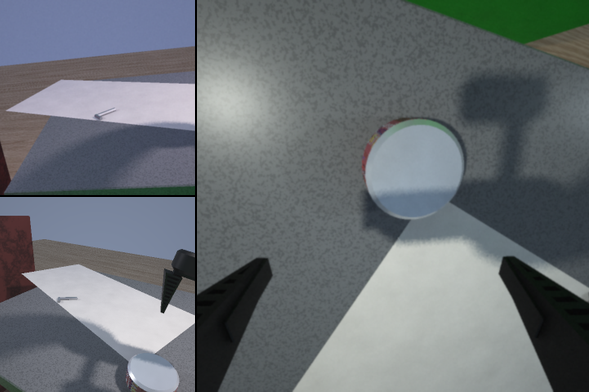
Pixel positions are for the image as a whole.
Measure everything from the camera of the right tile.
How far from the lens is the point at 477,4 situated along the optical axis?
0.606m

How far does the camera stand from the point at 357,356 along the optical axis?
303 millimetres

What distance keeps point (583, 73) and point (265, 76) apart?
288 mm

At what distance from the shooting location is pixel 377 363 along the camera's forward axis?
315mm

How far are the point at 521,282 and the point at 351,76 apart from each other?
0.601 ft

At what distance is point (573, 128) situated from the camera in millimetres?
259

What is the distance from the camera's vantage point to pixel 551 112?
24.6cm

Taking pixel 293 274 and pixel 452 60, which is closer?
pixel 452 60

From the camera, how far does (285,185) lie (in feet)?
0.700

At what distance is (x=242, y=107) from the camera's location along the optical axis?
186 mm

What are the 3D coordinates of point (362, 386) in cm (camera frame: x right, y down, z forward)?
(-4.0, 24.9, 32.3)

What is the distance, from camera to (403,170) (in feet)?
0.639

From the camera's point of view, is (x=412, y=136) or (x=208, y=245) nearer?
(x=412, y=136)

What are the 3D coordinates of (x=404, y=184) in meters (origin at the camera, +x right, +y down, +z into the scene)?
(0.010, -0.010, 0.199)

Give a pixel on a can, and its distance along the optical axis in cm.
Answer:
(412, 167), 19.6 cm

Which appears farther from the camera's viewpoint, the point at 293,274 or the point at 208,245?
the point at 293,274

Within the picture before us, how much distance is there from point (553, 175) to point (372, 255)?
0.719ft

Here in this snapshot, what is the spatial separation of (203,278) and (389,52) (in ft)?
0.842
